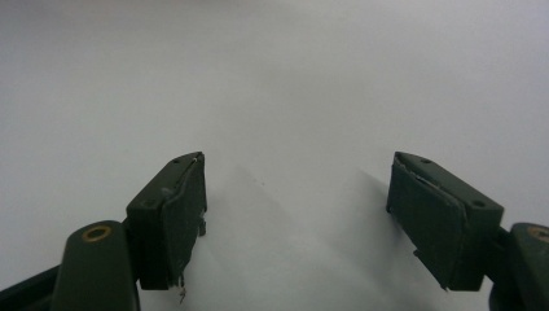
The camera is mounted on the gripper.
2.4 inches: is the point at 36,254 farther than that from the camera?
Yes
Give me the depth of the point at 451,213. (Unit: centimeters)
Close to 6.4 centimeters.
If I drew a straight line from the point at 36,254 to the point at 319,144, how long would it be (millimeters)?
~113 millimeters
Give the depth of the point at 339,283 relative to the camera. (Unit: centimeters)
Depth: 9.5 centimeters.
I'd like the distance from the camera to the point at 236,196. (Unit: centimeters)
Somewhere near 10.9 centimeters.
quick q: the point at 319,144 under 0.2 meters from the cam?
Yes
